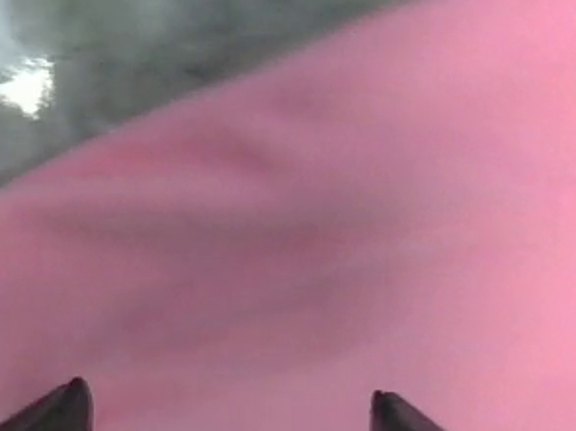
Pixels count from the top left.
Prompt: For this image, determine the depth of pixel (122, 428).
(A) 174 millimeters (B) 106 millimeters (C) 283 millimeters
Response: A

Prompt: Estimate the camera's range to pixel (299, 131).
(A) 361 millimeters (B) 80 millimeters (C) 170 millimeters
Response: C

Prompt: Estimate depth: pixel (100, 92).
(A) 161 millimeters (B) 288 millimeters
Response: A

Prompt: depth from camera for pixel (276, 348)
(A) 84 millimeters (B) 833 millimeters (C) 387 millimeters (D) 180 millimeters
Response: D

